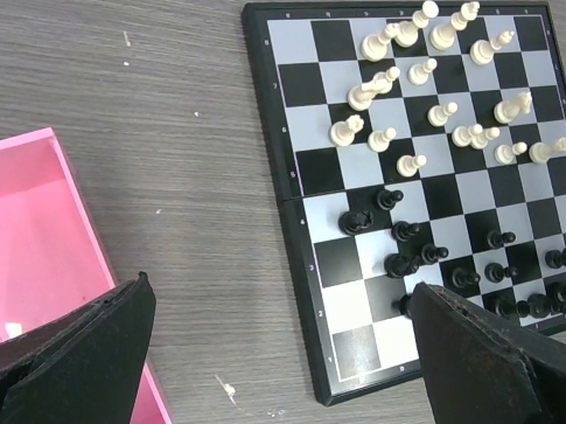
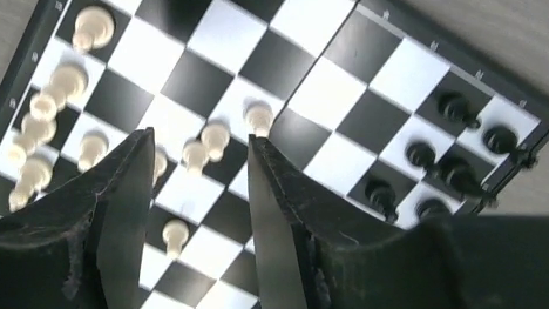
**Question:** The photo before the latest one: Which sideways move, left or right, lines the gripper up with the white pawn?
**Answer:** right

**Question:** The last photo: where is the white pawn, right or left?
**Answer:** left

